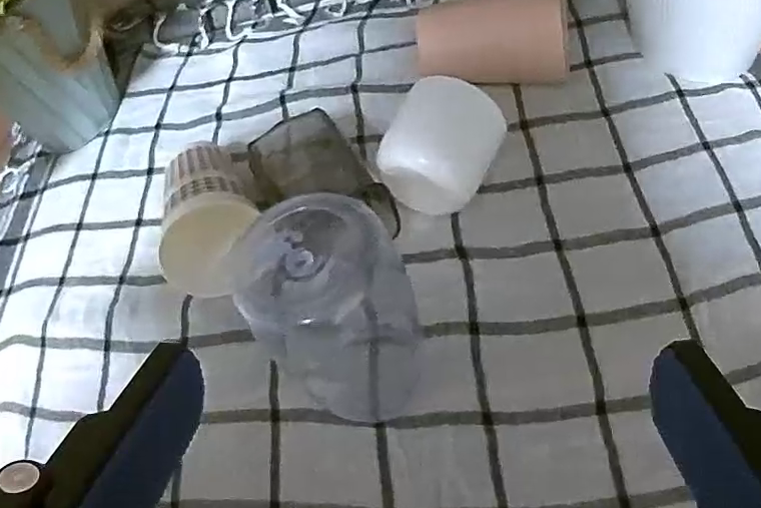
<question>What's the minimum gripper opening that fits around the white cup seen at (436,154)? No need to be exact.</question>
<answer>6 cm</answer>
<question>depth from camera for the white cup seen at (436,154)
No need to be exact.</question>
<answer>35 cm</answer>
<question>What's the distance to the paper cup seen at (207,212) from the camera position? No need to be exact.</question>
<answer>34 cm</answer>
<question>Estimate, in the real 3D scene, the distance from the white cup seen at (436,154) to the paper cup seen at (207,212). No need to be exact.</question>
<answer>14 cm</answer>
